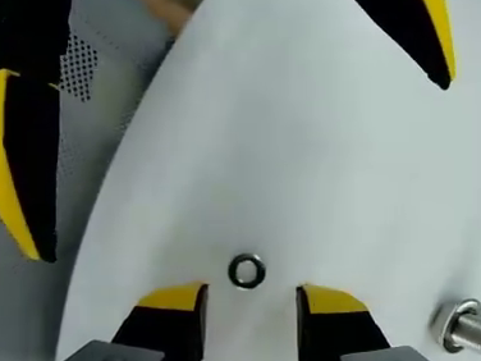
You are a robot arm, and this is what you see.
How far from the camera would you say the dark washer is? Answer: 13.8 cm
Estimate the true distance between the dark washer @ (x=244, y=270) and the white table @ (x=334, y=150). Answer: 8.3 cm
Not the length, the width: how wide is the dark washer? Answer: 2.0 cm
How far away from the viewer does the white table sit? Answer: 14.9 cm
